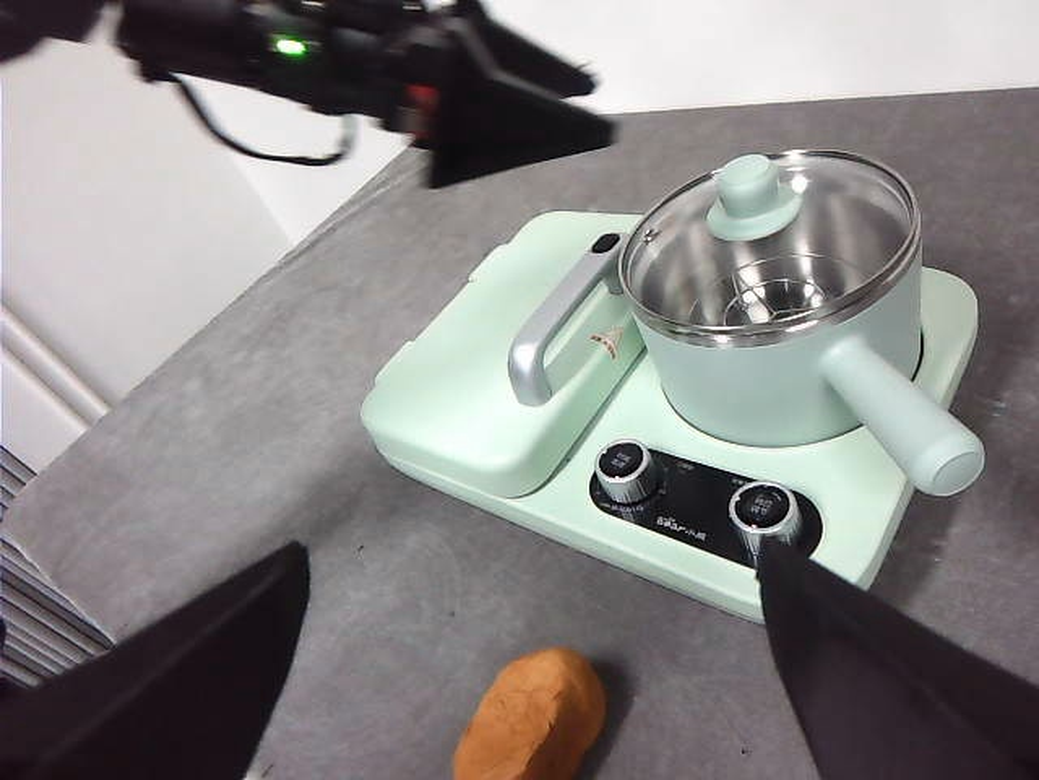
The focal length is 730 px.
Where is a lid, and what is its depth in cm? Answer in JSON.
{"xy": [776, 244], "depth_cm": 38.6}
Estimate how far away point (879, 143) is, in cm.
66.9
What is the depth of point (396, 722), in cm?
44.2
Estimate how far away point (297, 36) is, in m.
0.317
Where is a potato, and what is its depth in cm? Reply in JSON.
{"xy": [536, 722], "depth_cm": 36.2}
